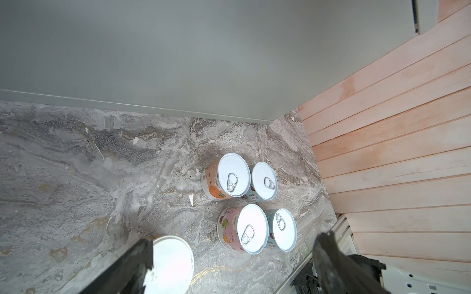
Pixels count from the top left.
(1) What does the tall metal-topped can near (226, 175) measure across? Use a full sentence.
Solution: The width of the tall metal-topped can near (226, 175) is 0.094 m.
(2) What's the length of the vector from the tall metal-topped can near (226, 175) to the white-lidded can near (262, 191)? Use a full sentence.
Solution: The tall metal-topped can near (226, 175) and the white-lidded can near (262, 191) sit about 0.088 m from each other.
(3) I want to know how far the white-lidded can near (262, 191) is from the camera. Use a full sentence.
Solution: Relative to the camera, the white-lidded can near (262, 191) sits at a depth of 0.327 m.
